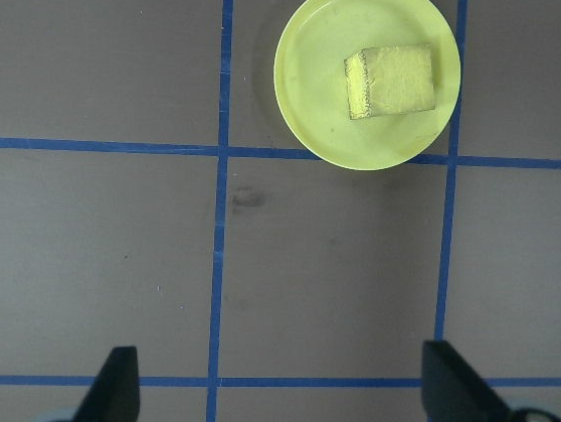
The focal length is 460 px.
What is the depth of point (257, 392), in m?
0.487
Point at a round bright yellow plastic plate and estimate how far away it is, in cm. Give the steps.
Position in the image: (358, 13)
Endpoints: (300, 140), (433, 6)
Apparent size = √((433 - 300)² + (140 - 6)²) = 189 px
Real size ≈ 18.3 cm
Distance = focal length × real size / apparent size = 460 × 18.3 / 189 = 44.5 cm
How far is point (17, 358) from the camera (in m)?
0.468
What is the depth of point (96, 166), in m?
0.457
